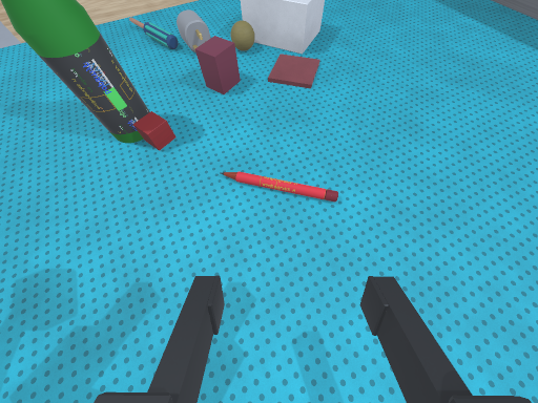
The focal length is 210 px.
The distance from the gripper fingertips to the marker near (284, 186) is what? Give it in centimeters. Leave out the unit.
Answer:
13.6
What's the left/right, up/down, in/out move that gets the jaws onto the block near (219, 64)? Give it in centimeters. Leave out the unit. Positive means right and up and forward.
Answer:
-8.0, +11.6, +25.8
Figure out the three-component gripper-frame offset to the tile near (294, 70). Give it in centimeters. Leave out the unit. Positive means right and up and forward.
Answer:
+2.5, +11.3, +31.1
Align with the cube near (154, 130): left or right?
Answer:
left
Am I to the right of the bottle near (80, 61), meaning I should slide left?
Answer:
yes
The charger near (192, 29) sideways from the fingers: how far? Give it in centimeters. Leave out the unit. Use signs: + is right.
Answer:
-13.6
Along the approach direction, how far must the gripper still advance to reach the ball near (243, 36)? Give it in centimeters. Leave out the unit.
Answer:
34.7
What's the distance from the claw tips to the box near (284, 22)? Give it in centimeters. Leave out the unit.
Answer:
39.5
